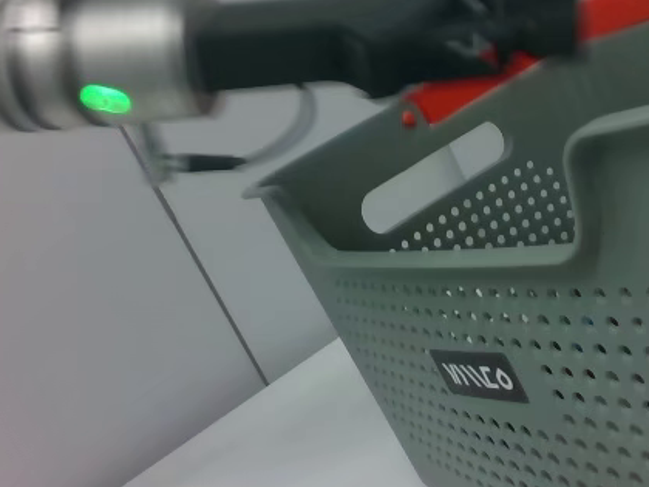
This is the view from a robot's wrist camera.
Question: Distance of point (632,10) from the lens?
[A] 54.1 cm
[B] 12.0 cm
[C] 5.7 cm
[D] 25.5 cm
Answer: [A] 54.1 cm

Question: How far from point (555,194) is point (11,181)?
[A] 44.8 cm
[B] 86.6 cm
Answer: [A] 44.8 cm

Question: Need depth of point (11,181) from the camera.
[A] 78.7 cm
[B] 172.3 cm
Answer: [A] 78.7 cm

Question: Between point (373,303) and point (561,314), what's closest to the camera?
[A] point (561,314)
[B] point (373,303)
Answer: [A] point (561,314)

